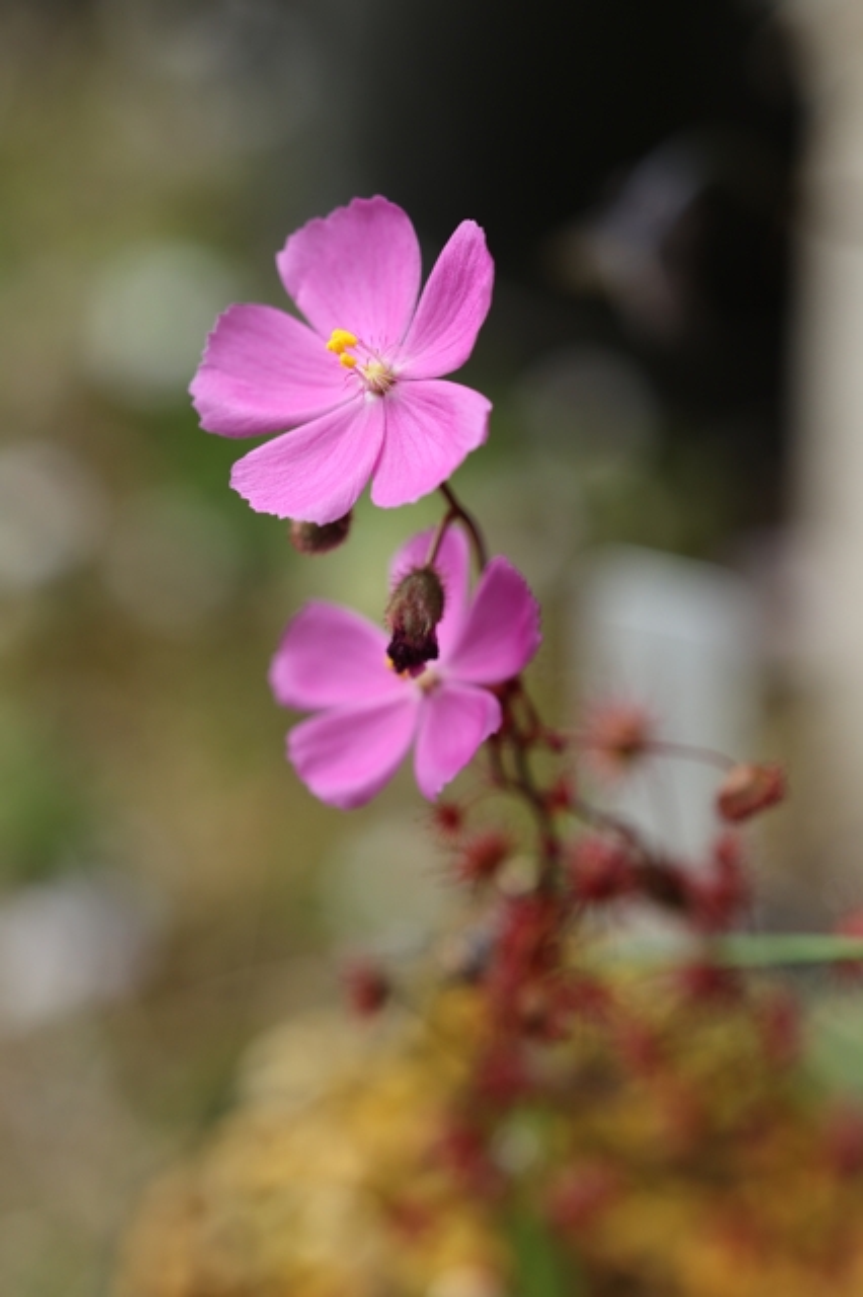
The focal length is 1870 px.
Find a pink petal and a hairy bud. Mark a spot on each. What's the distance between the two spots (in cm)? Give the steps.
Pink petal: at (450, 307), depth ~ 13.1 cm
Hairy bud: at (414, 619), depth ~ 13.4 cm
Difference across the image ~ 2.2 cm
Depth difference = 13.4 - 13.1 = 0.3 cm
Total distance = sqrt(difference across the image**2 + depth difference**2) = sqrt(2.2**2 + 0.3**2) = 2.2 cm
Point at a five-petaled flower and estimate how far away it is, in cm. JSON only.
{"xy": [353, 367], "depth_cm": 14.2}
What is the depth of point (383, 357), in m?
0.141
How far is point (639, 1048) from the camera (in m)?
0.181
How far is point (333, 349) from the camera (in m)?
0.143
